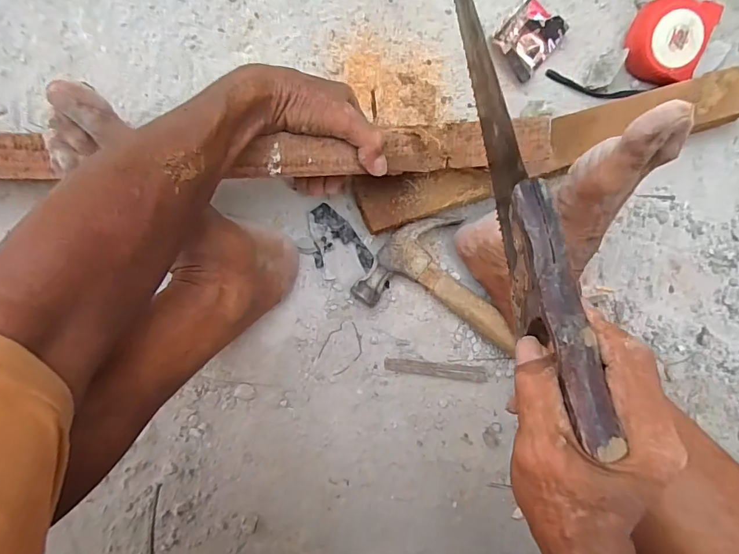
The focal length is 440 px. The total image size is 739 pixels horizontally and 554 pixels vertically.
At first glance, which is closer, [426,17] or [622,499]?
[622,499]

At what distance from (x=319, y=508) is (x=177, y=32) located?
510 millimetres

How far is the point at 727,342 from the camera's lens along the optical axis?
1.621 ft

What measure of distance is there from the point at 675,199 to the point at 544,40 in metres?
0.230

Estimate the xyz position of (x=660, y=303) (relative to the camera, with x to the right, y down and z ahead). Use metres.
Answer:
(0.322, 0.030, 0.488)

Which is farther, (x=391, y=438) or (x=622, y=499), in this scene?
(x=391, y=438)

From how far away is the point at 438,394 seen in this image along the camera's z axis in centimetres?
46.0

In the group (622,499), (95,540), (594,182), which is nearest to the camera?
(622,499)

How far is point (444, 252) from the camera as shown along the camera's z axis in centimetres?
47.2

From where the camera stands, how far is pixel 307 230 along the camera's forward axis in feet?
1.503

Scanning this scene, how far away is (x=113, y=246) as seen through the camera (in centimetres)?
22.8

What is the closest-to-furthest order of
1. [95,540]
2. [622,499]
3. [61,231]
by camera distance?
[622,499]
[61,231]
[95,540]

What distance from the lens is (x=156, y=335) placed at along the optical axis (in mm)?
304

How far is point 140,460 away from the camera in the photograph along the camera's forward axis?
0.434 m

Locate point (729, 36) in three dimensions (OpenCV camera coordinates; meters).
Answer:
(0.420, -0.281, 0.514)

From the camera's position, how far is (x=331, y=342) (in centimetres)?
45.4

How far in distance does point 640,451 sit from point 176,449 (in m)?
0.403

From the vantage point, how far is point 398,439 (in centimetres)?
45.6

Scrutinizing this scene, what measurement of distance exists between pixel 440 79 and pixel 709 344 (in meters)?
0.419

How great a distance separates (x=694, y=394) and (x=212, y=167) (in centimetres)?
54.0

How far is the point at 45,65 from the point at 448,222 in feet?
1.440

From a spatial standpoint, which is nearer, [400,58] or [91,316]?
[91,316]

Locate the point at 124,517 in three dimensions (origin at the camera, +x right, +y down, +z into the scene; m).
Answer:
(-0.238, 0.234, 0.432)
